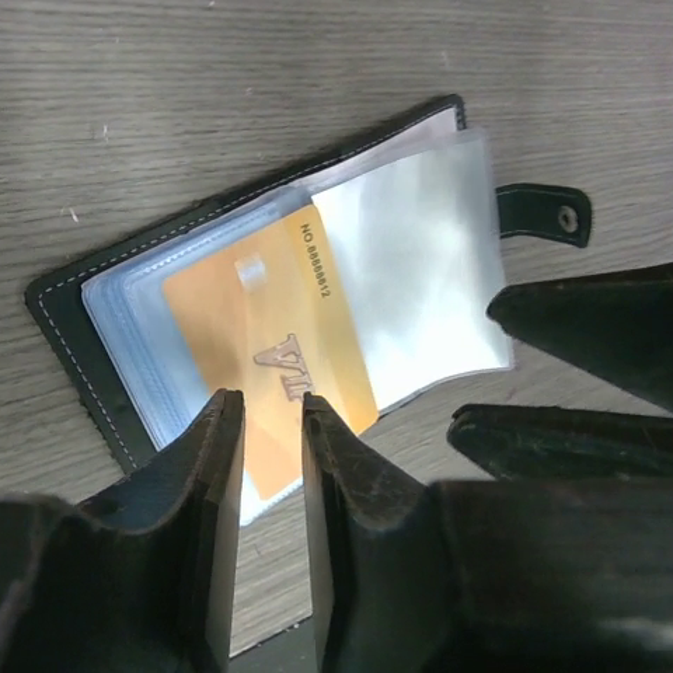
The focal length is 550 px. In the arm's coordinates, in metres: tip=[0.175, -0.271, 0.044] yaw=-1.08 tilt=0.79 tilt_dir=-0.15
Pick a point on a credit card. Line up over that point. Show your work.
Credit card: at (268, 330)
Where the gripper would land: (233, 383)
Gap right in the image ≈ 0.012 m
Gap up in the image ≈ 0.015 m
Image right, in the arm's axes = (cos(yaw), sin(yaw)) = (cos(-1.08), sin(-1.08)) = (0.471, -0.882)
Image up, in the arm's axes = (-sin(yaw), cos(yaw)) = (0.882, 0.471)
Move = gap right · image right + gap up · image up = 0.012 · (0.471, -0.882) + 0.015 · (0.882, 0.471) = (0.019, -0.004) m
Target = tip + move = (0.175, -0.271) + (0.019, -0.004) = (0.194, -0.275) m
Distance to move = √(0.019² + (-0.004)²) = 0.019 m
Lined up already (within 0.02 m)? 0.019 < 0.02, so yes
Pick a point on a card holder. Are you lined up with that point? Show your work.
Card holder: at (53, 299)
Where the gripper would land: (233, 383)
Gap right in the image ≈ -0.048 m
Gap up in the image ≈ 0.030 m
Image right, in the arm's axes = (cos(yaw), sin(yaw)) = (cos(-1.08), sin(-1.08)) = (0.471, -0.882)
Image up, in the arm's axes = (-sin(yaw), cos(yaw)) = (0.882, 0.471)
Move = gap right · image right + gap up · image up = -0.048 · (0.471, -0.882) + 0.030 · (0.882, 0.471) = (0.004, 0.056) m
Target = tip + move = (0.175, -0.271) + (0.004, 0.056) = (0.179, -0.215) m
Distance to move = √(0.004² + 0.056²) = 0.056 m
Lined up (within 0.02 m)? 0.056 ≥ 0.02, so no
